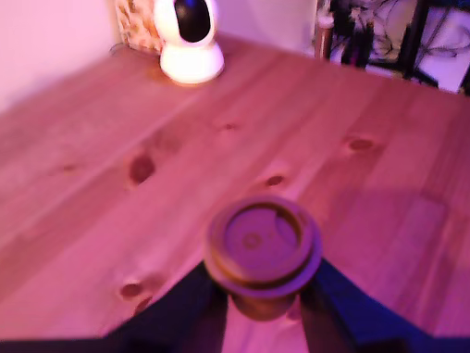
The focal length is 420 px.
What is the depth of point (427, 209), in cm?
37.6
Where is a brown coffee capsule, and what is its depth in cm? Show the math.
Position in the image: (263, 254)
Endpoints: (229, 292), (295, 205)
Size in pixels = sqrt((295 - 229)^2 + (292 - 205)^2) = 109 px
Actual size ≈ 2.7 cm
Distance from the camera = focal length * actual size / size in pixels = 420 * 2.7 / 109 = 10.4 cm
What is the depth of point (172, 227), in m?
0.366
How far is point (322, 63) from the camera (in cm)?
58.2
